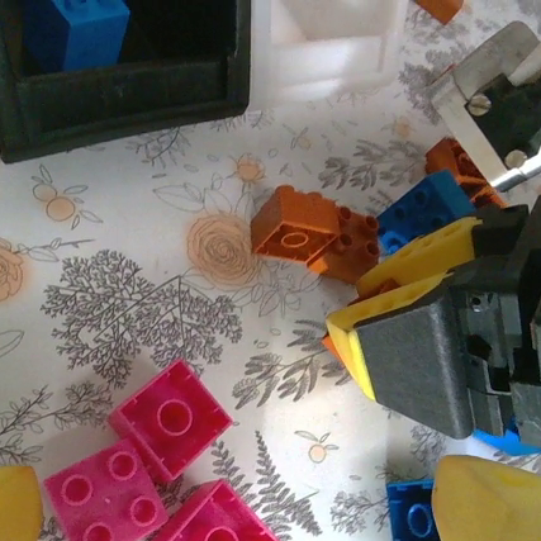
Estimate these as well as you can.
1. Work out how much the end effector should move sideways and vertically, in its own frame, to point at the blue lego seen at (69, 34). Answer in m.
0.069 meters to the left; 0.084 meters up.
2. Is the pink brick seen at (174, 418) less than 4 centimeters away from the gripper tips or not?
No.
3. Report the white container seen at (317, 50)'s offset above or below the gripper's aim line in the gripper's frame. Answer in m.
0.080 meters up.
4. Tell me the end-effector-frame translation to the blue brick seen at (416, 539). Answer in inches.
3.1 inches to the right; 4.3 inches down; 3.0 inches forward.
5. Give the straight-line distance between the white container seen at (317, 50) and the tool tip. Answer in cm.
23.9 centimeters.
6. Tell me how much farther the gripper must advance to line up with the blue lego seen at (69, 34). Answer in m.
0.164 meters.
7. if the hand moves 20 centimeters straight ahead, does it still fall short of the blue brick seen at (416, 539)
No.
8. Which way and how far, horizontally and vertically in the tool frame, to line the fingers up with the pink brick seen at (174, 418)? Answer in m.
0.021 meters to the left; 0.044 meters down.
